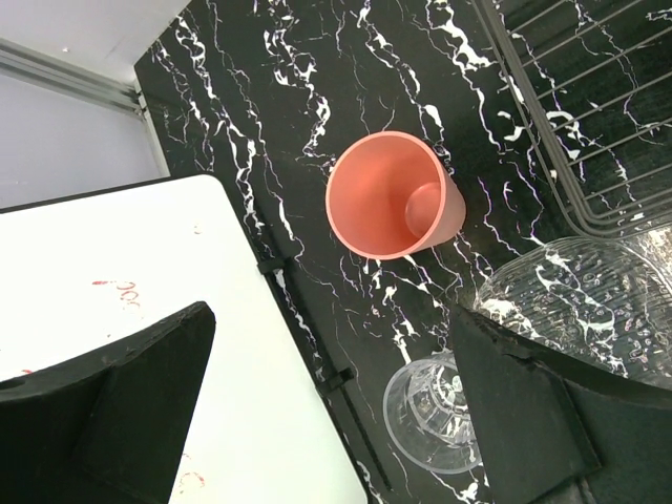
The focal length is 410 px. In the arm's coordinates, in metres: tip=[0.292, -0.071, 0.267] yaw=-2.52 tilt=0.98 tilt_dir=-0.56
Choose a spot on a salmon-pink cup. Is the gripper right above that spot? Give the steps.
Salmon-pink cup: at (394, 208)
Spot straight below the gripper: (471, 281)
Error right in the image ≈ -0.066 m
Error up in the image ≈ 0.067 m
Image right, in the arm's axes = (cos(yaw), sin(yaw)) = (cos(-2.52), sin(-2.52)) = (-0.813, -0.582)
Image up, in the arm's axes = (-sin(yaw), cos(yaw)) = (0.582, -0.813)
Move = error right × image right + error up × image up = -0.066 × (-0.813, -0.582) + 0.067 × (0.582, -0.813) = (0.093, -0.016) m
Goal = tip + move = (0.292, -0.071) + (0.093, -0.016) = (0.385, -0.087) m
Length of the move = √(0.093² + (-0.016)²) = 0.094 m
Lined up (within 0.02 m)? 0.094 ≥ 0.02, so no
